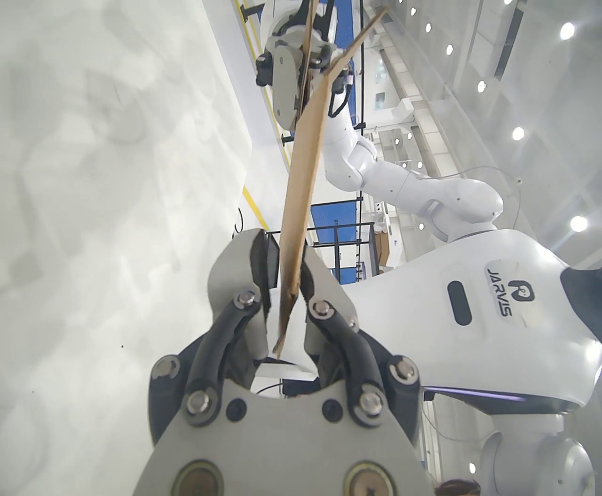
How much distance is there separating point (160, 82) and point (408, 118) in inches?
258.04

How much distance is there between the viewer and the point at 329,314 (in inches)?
3.43

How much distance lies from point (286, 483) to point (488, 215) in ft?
1.896

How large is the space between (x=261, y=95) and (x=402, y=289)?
9.693ft

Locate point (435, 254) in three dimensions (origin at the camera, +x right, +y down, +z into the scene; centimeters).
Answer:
(28.0, 0.5, 41.9)

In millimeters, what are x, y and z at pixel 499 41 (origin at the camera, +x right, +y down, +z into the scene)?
(3307, -3300, 3042)

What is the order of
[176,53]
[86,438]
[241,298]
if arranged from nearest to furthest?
[241,298]
[86,438]
[176,53]

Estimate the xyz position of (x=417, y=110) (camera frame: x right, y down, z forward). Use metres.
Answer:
(3.027, -3.303, 5.064)

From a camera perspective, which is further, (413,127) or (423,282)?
(413,127)

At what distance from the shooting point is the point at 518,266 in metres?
0.314

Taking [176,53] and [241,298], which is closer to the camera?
[241,298]

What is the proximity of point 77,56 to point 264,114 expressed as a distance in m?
2.891

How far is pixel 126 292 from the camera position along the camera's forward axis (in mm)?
234

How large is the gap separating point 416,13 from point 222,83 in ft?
23.308

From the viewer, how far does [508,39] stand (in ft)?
9.550

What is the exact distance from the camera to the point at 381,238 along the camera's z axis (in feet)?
6.640

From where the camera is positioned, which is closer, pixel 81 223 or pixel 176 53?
pixel 81 223

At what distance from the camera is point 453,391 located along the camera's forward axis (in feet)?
1.100

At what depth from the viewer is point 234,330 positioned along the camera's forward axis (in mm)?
78

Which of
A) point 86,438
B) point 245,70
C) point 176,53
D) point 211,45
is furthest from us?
point 245,70

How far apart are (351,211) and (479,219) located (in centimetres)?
352.7

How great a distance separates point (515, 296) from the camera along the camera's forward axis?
292mm

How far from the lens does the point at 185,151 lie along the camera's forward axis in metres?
0.346
